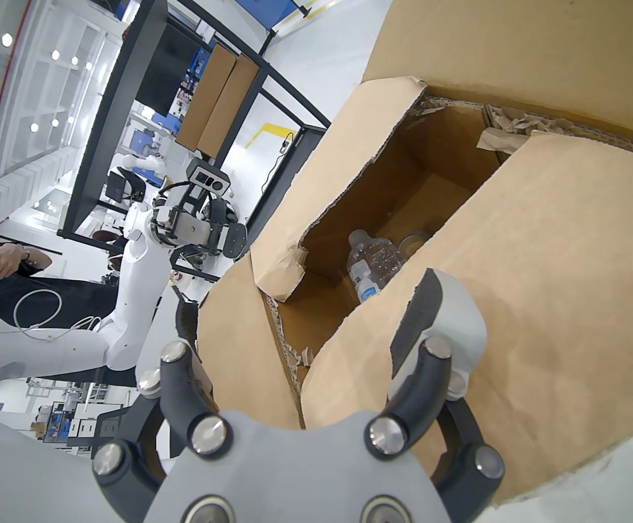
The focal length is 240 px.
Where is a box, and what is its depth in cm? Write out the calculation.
Location: (220, 64)
Endpoints: (183, 146), (227, 49)
Size in the image = sqrt((227 - 183)^2 + (146 - 49)^2) = 107 px
True size: about 30.9 cm
Distance from the camera = focal length * true size / size in the image = 240 * 30.9 / 107 = 69.3 cm
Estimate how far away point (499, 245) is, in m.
0.111
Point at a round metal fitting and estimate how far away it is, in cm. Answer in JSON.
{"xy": [387, 436], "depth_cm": 5.7}
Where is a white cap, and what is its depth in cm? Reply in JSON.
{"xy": [359, 236], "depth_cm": 35.8}
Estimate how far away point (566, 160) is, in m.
0.100
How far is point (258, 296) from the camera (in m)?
0.270
